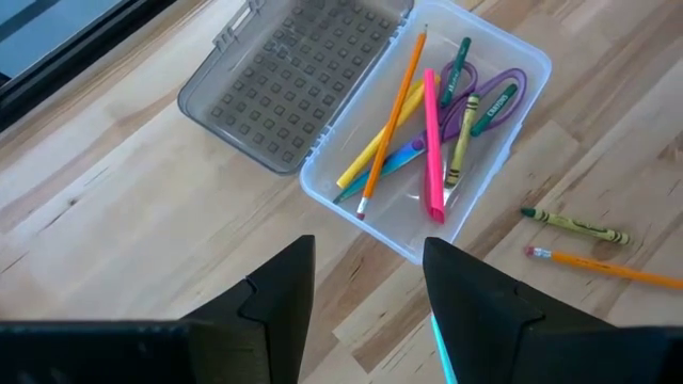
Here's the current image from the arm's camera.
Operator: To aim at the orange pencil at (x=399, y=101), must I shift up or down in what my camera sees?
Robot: Up
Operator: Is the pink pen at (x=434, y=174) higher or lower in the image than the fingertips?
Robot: Higher
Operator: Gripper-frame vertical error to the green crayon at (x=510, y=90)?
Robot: Up: 3.8 centimeters
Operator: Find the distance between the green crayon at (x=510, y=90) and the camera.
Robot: 31.6 centimeters
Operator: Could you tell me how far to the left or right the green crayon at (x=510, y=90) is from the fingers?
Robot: Right: 14.2 centimeters
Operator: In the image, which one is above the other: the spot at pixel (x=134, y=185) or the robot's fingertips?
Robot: The spot at pixel (x=134, y=185)
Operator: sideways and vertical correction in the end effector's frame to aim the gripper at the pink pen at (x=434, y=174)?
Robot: Right: 6.7 centimeters / down: 3.0 centimeters
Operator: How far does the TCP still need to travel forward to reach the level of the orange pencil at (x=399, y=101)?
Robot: 22.4 centimeters
